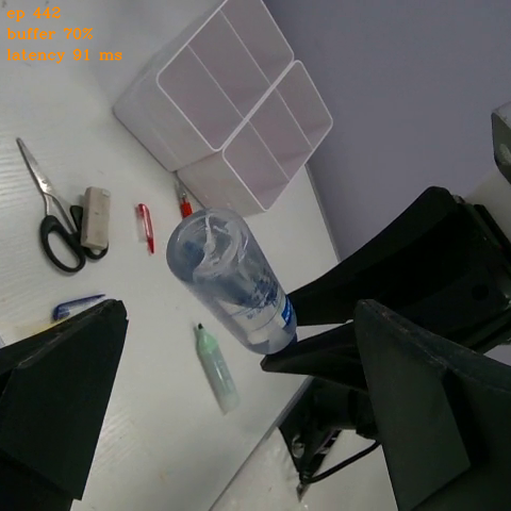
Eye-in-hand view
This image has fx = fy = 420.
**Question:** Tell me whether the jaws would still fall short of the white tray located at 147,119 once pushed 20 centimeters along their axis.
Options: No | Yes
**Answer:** Yes

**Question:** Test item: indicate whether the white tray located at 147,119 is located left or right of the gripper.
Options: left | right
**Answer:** left

